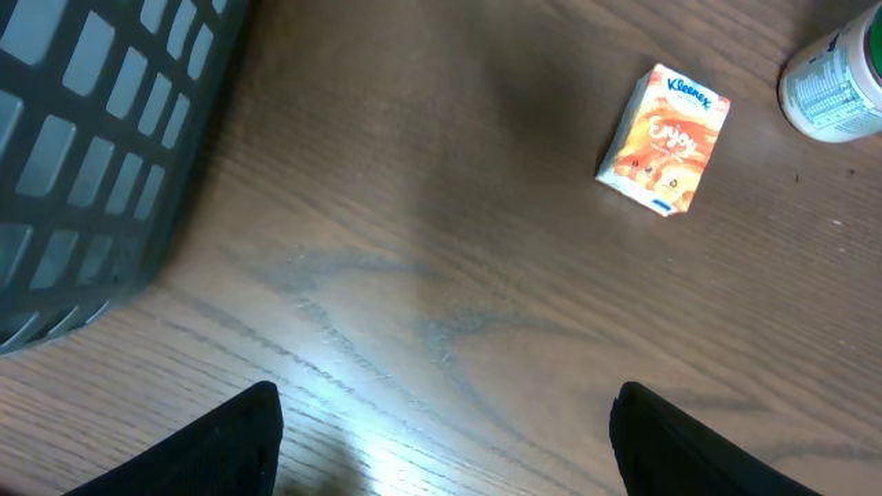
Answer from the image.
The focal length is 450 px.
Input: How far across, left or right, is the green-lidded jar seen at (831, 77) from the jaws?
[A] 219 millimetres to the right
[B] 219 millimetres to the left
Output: A
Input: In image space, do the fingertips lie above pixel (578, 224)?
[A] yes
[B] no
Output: B
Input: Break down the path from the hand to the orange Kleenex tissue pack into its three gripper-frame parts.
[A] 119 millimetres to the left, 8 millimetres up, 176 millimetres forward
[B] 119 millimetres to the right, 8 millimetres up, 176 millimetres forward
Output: B
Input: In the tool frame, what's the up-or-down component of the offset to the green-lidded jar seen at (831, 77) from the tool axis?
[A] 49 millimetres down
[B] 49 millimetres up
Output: B
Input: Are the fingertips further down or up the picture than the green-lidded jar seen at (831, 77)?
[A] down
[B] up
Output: A
